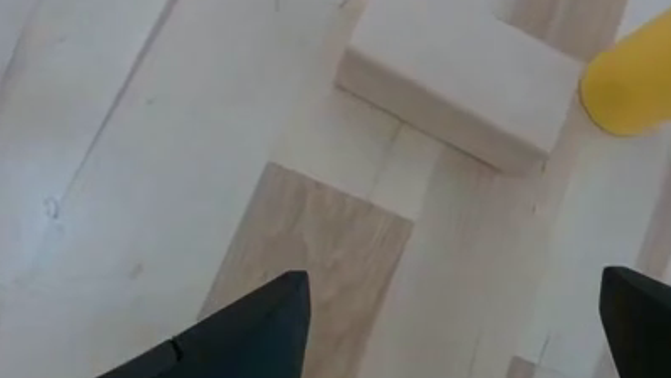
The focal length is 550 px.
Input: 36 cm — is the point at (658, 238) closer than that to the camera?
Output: yes
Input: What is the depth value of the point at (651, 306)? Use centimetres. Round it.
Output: 8 cm
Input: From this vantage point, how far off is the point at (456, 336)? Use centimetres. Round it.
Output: 16 cm
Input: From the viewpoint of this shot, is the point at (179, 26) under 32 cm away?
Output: yes
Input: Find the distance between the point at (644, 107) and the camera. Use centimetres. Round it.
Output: 15 cm
